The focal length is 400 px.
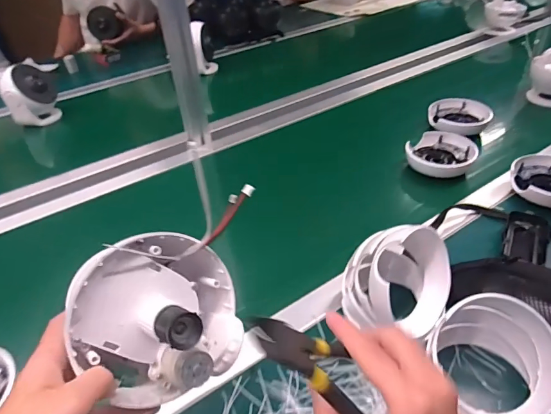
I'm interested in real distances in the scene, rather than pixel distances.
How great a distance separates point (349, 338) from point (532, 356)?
27.2 cm

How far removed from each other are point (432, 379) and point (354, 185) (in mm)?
939

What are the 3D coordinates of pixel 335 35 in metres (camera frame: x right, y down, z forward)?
(0.282, -0.805, 1.870)

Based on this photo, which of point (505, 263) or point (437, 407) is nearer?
point (437, 407)

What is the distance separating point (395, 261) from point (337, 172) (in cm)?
64.8

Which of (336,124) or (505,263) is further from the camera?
(336,124)

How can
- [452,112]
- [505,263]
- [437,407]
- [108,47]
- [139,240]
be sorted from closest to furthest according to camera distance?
[437,407] → [139,240] → [505,263] → [452,112] → [108,47]

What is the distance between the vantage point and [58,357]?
24.3 cm

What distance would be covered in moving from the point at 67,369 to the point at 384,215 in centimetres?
100.5

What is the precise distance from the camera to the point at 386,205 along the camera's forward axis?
1137 mm

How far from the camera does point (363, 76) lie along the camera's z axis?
1.076 meters

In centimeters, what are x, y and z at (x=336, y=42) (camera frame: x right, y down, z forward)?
(28.7, -78.0, 188.2)

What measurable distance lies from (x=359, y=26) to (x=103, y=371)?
6.507ft

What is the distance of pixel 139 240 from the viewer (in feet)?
0.891

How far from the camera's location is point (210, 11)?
1.358 metres

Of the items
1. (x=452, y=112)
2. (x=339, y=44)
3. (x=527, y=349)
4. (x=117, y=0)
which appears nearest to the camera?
(x=527, y=349)

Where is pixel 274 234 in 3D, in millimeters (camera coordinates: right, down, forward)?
(-3, 79, 1151)

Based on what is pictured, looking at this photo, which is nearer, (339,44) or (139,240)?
(139,240)

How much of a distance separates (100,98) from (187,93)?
3.305ft

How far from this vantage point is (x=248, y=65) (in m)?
1.342

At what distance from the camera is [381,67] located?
3.659ft

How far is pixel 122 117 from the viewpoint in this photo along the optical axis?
1702mm

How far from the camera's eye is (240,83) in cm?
134.5
